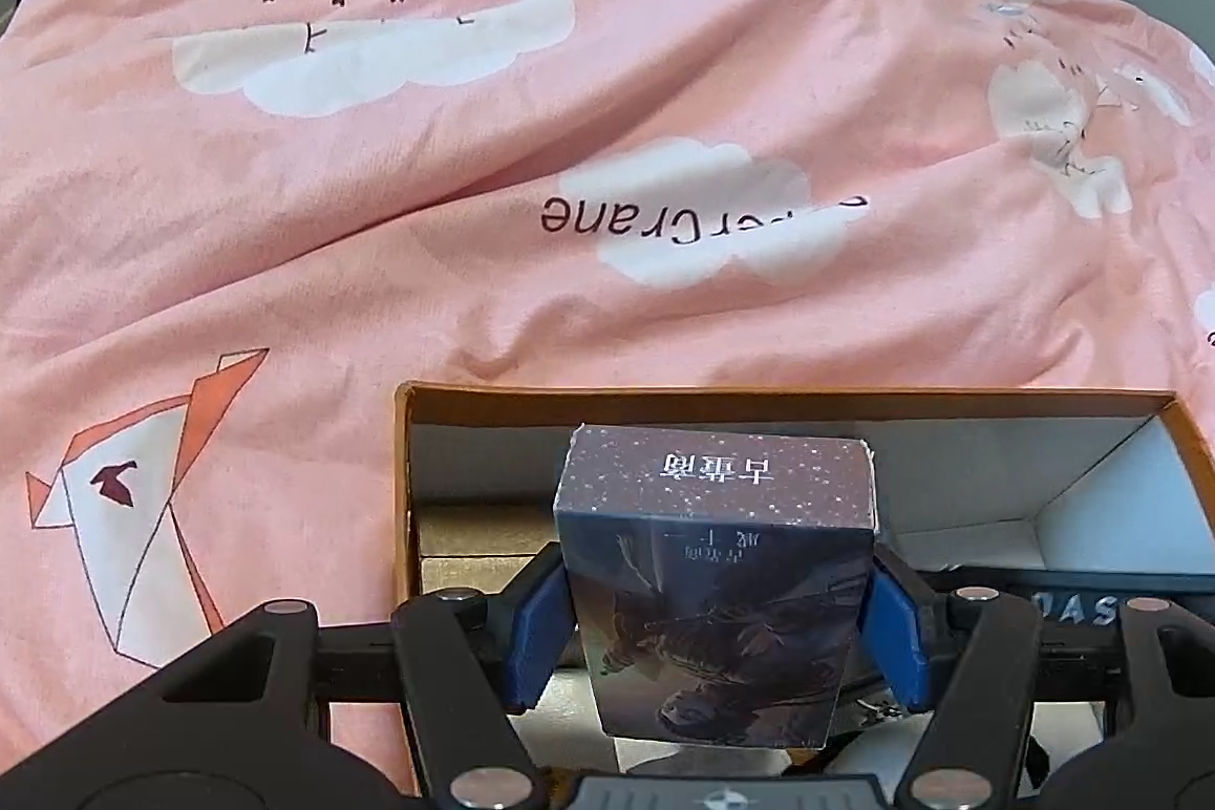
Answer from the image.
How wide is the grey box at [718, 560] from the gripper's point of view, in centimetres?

I'd estimate 4.7 cm.

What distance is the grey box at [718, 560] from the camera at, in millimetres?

It's about 119 mm away.

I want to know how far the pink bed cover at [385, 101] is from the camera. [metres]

The depth is 0.327 m.

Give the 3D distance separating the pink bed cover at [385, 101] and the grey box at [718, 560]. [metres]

Straight line: 0.305 m.

